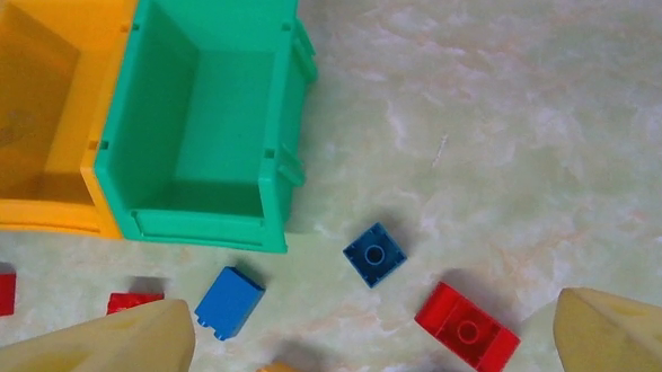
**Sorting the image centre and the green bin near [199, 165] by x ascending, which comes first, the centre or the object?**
the object

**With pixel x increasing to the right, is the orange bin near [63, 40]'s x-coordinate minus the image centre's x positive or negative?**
negative

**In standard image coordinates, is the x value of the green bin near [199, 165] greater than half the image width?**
no

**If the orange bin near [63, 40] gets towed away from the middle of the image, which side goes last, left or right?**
right

